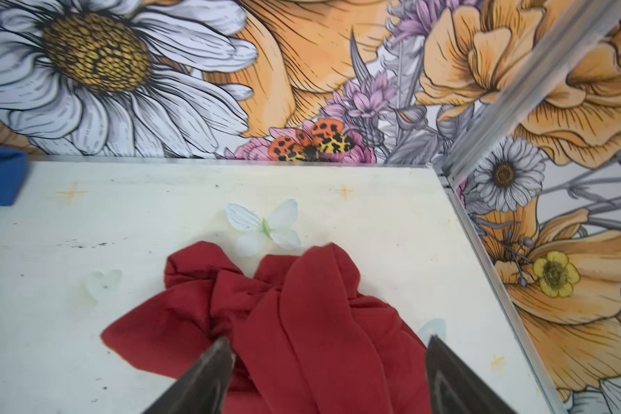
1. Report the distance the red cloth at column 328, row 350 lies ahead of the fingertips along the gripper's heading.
2.3 in.
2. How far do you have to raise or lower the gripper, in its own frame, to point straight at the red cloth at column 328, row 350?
Down by 3.2 in.
